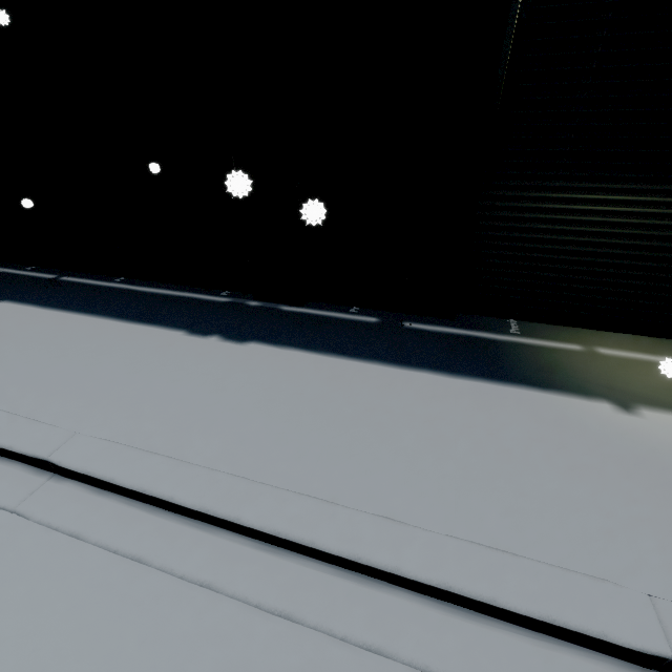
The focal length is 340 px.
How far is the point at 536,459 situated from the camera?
321 centimetres

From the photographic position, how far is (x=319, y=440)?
11.2 feet

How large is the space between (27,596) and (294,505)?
6.71 ft

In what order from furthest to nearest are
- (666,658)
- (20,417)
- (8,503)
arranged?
(20,417)
(8,503)
(666,658)

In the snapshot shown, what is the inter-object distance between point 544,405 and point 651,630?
2042mm

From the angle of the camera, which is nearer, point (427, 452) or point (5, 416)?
point (427, 452)

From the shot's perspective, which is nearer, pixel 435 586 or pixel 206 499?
pixel 435 586

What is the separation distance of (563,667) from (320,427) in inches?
94.9

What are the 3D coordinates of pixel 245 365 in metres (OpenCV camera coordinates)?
(-1.21, 0.40, 4.49)

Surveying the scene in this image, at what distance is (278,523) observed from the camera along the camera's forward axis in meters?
2.66

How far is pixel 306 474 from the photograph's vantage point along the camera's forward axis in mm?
3076

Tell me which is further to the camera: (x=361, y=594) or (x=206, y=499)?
(x=206, y=499)

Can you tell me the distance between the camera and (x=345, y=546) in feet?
8.25

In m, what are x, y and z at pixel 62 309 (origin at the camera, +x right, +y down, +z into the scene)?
(-4.85, -0.47, 5.96)

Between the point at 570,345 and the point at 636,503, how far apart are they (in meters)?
2.53

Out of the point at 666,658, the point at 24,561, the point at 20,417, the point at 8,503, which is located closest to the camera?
the point at 666,658

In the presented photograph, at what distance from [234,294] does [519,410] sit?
199 inches

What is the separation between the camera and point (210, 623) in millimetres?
2371

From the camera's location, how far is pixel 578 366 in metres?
4.41

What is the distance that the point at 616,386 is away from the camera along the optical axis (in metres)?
4.07

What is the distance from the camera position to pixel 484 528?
104 inches

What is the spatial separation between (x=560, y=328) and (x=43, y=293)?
9.33 metres

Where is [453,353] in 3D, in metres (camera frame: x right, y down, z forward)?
(1.63, 0.24, 4.69)
